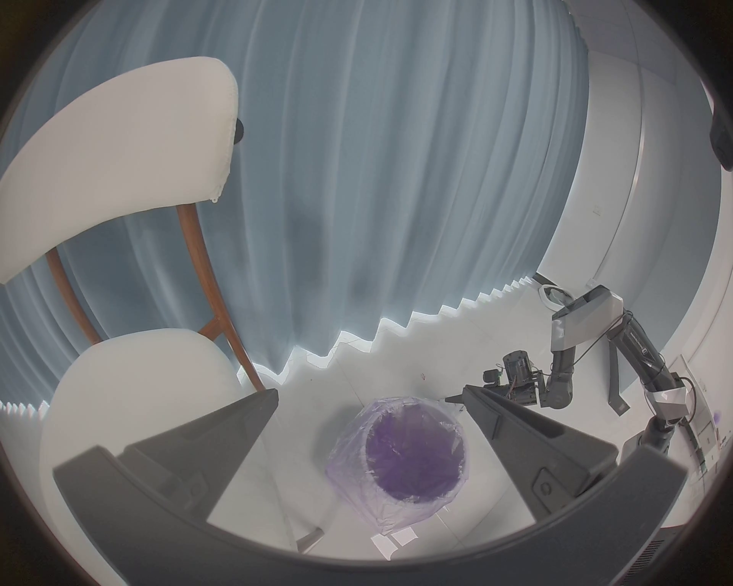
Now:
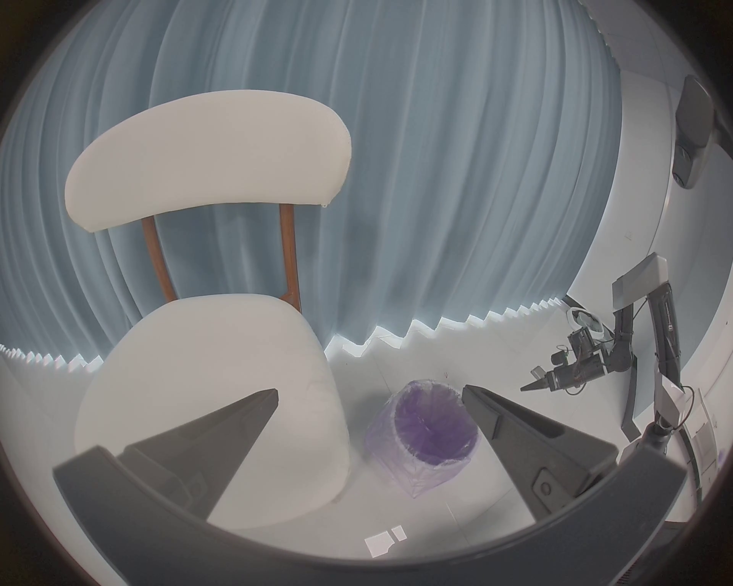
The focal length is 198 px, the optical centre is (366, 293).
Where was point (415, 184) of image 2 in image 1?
[367, 163]
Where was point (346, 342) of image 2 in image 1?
[308, 354]
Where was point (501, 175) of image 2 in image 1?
[469, 150]
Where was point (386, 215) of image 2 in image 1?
[330, 203]
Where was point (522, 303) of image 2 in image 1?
[495, 285]
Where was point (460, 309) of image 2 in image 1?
[432, 300]
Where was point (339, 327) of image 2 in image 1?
[297, 338]
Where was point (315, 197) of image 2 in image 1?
[199, 188]
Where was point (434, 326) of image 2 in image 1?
[405, 322]
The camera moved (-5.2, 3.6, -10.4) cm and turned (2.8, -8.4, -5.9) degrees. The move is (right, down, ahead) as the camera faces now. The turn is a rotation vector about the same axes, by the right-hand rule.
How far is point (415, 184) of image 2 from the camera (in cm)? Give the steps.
Same point in image 1: (367, 163)
Lens distortion: too large to triangulate
Depth by eye ~ 57.5 cm
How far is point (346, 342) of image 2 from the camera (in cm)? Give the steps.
Same point in image 1: (308, 354)
Lens distortion: small
Corrected for the turn = (308, 354) rotated by (-2.8, 8.4, 5.9) degrees = (331, 358)
Disparity in y = 358 - 342 = 16 px
Pixels from centre = 358 - 293 = 65 px
Depth = (focal length * move down - pixels from centre * move ahead) / disparity = (198 * 3.6 - 65 * (-10.4)) / 16 = (712.8 - (-676)) / 16 = 1388.8 / 16 = 86.8 cm
